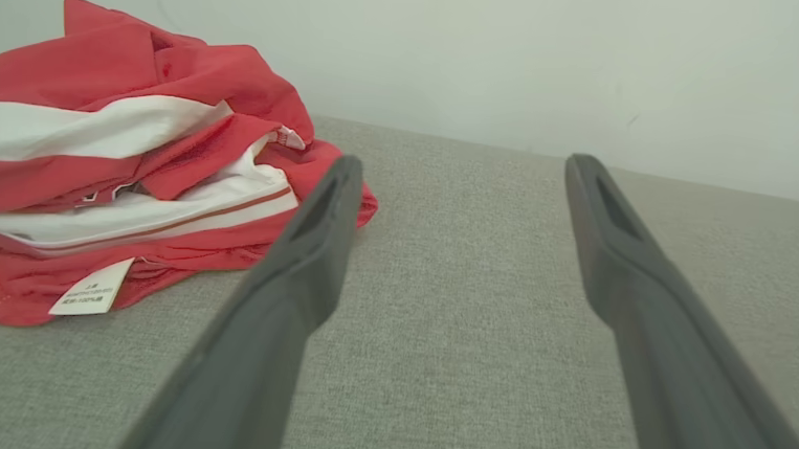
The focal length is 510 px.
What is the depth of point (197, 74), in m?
0.278
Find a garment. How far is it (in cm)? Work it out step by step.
Location: (115, 147)
Edges: (9, 51), (165, 285)
Size in pixels = √((165 - 9)² + (285 - 51)²) = 281 px
Physical size ≈ 14.2 cm
Depth = focal length × physical size / size in pixels = 510 × 14.2 / 281 = 25.8 cm
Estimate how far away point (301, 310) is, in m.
0.078
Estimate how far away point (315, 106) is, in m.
0.644
